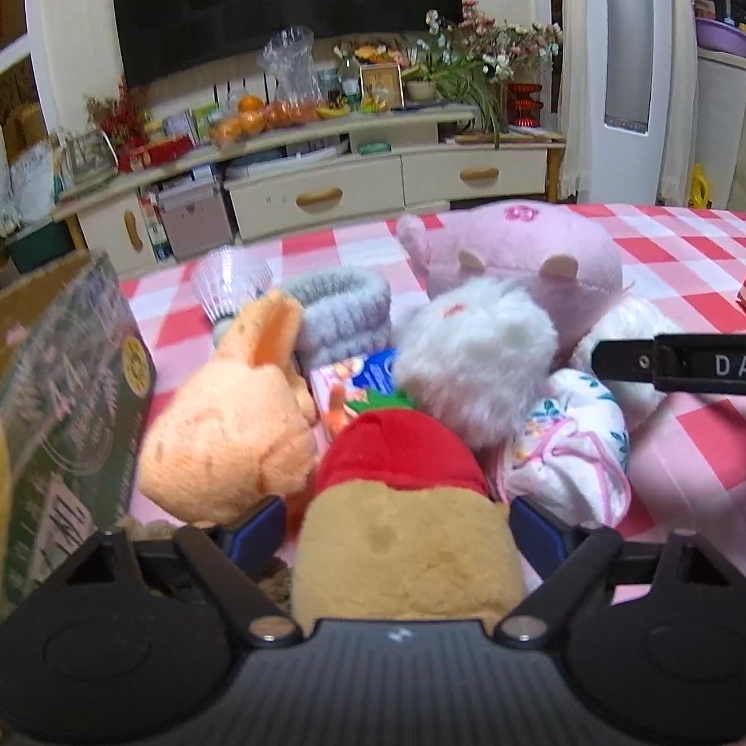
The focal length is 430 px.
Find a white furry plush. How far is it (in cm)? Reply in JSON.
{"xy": [473, 358], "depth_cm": 13.6}
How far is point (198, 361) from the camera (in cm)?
25.8
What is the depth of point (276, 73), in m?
0.89
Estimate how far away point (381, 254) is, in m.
0.34
